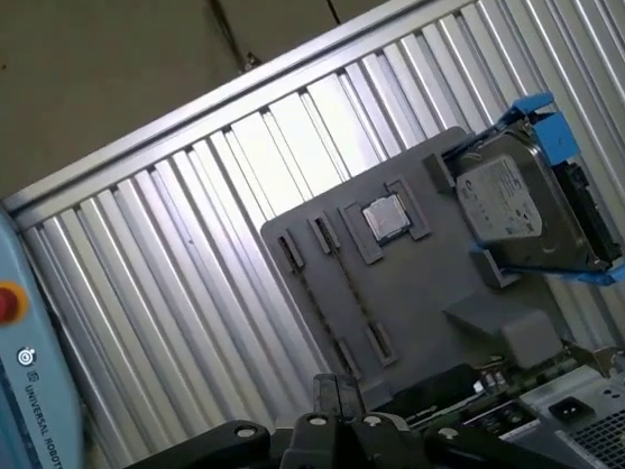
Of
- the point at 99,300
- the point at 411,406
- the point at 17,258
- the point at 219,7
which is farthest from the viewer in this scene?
the point at 219,7

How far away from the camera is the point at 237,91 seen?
412mm

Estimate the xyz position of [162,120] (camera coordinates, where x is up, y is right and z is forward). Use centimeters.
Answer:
(10.5, -13.9, 41.1)

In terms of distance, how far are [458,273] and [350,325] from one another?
0.11 meters

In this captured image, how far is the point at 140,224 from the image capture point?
0.41 m

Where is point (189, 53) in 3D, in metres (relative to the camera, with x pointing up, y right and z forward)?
(0.503, -0.343, 1.239)

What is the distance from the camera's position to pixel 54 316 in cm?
40.7

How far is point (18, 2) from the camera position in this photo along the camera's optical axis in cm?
125.6

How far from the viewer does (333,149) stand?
41.1cm

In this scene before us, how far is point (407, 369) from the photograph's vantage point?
399 mm

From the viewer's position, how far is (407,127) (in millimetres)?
410

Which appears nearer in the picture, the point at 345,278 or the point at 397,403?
the point at 397,403

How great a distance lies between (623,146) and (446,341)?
24.2cm

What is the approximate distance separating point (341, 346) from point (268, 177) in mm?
165

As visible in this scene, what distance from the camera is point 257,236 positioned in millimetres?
409

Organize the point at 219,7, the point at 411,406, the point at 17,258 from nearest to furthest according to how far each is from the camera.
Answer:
1. the point at 411,406
2. the point at 17,258
3. the point at 219,7

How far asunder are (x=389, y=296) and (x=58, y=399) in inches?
11.87

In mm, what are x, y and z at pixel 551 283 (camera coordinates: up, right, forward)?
(-45, 220, 408)

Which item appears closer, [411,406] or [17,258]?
[411,406]

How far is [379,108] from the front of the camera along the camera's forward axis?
0.41 metres

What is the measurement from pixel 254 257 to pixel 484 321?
203 millimetres

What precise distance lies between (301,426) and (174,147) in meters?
0.35

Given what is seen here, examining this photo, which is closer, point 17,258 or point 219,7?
point 17,258
